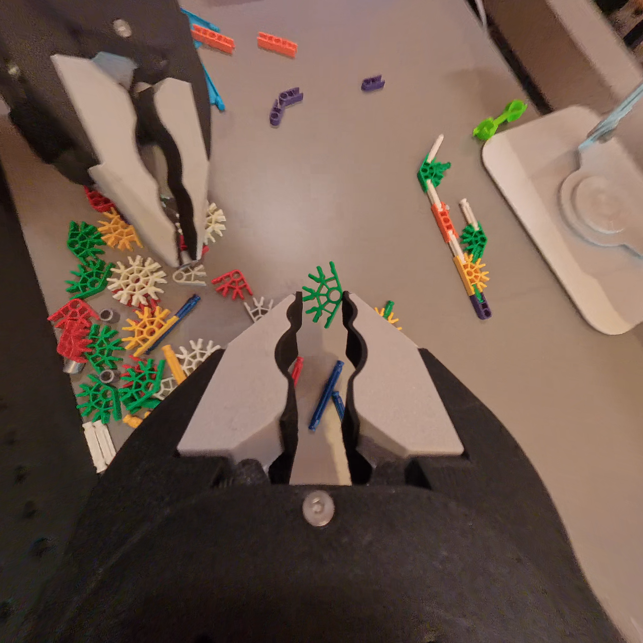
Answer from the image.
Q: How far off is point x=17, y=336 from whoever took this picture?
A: 17.5 centimetres.
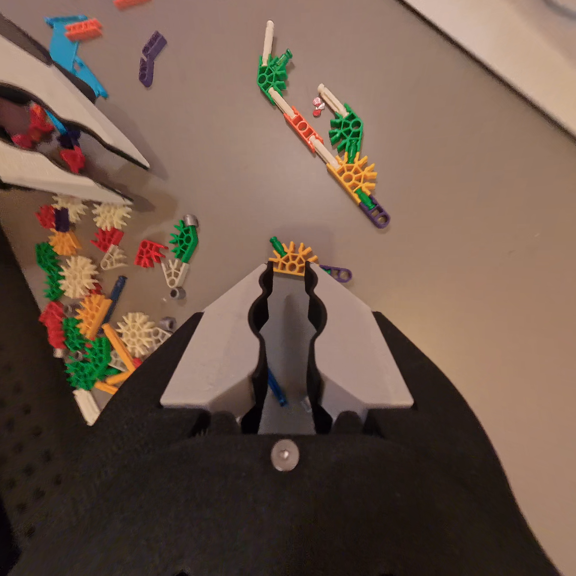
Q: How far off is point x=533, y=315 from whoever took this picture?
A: 14.4 centimetres.
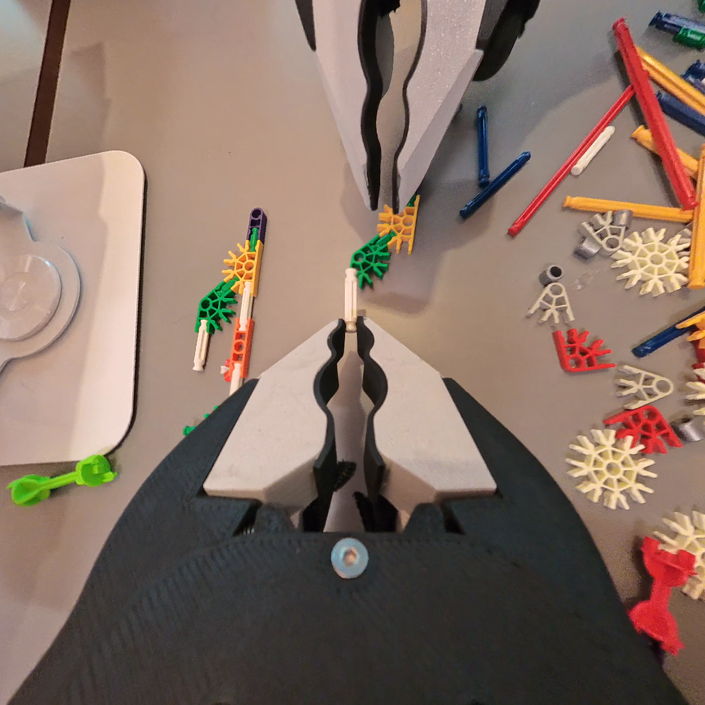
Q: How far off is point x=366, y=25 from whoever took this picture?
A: 11.1 centimetres.
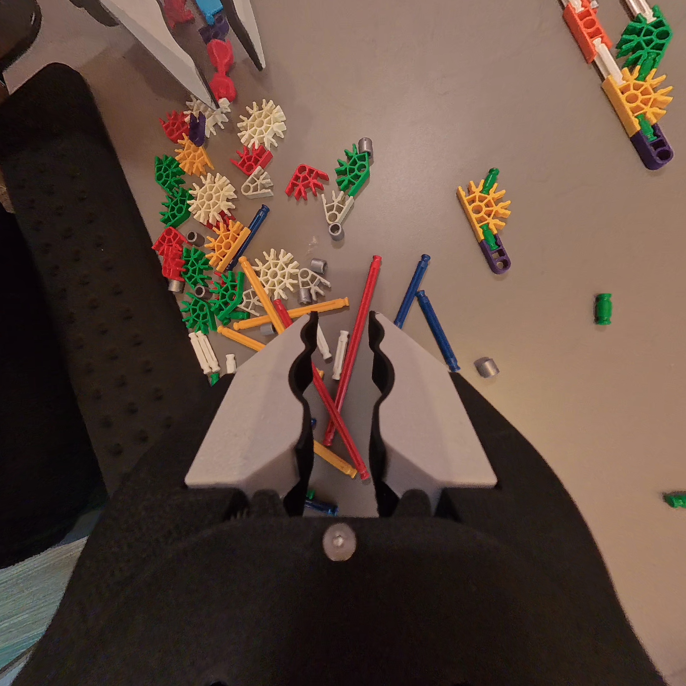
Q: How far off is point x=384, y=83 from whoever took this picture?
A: 20.2 centimetres.
